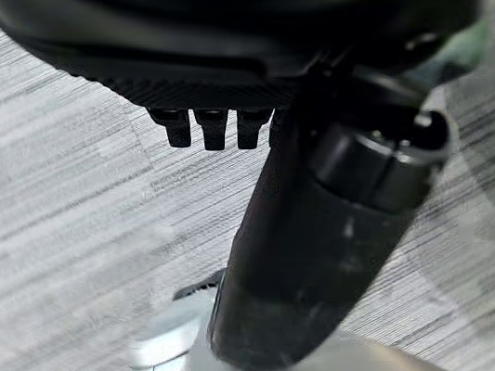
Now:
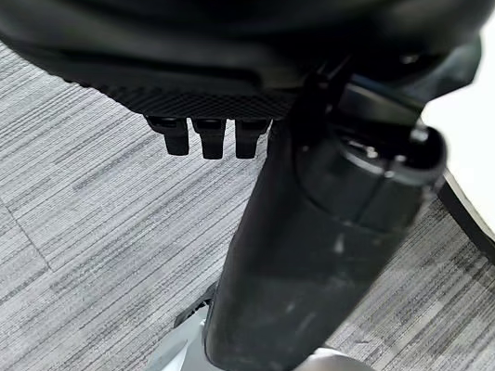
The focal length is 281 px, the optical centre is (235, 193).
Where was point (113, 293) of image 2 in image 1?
[203, 200]
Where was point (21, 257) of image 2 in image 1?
[129, 151]
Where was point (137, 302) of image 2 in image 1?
[223, 213]
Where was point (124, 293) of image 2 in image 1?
[213, 202]
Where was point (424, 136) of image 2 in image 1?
on the gripper
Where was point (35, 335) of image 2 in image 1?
[130, 220]
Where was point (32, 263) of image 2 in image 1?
[137, 158]
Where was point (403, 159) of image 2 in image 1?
on the gripper
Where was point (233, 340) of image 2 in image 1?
on the gripper
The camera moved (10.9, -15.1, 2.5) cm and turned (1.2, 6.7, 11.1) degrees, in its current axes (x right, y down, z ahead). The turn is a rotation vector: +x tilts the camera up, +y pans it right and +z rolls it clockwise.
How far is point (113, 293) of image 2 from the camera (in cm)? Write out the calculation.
Same point in image 1: (203, 200)
Lens distortion: small
With the camera's turn undone = (203, 200) rotated by (-1.2, -6.7, -11.1) degrees = (172, 215)
Parallax in y = 215 - 293 = -78 px
Pixels from centre = 215 - 193 = 22 px
Depth = (focal length * move down - pixels from centre * move ahead) / parallax = (281 * (-15.1) - 22 * 2.5) / (-78) = (-4243.1 - 55) / (-78) = -4298.1 / (-78) = 55.1 cm
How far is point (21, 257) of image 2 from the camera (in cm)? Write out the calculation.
Same point in image 1: (129, 151)
Lens distortion: small
With the camera's turn undone = (129, 151) rotated by (-1.2, -6.7, -11.1) degrees = (84, 180)
Parallax in y = 180 - 257 = -77 px
Pixels from centre = 180 - 193 = -13 px
Depth = (focal length * move down - pixels from centre * move ahead) / parallax = (281 * (-15.1) - (-13) * 2.5) / (-77) = (-4243.1 - (-32.5)) / (-77) = -4210.6 / (-77) = 54.7 cm
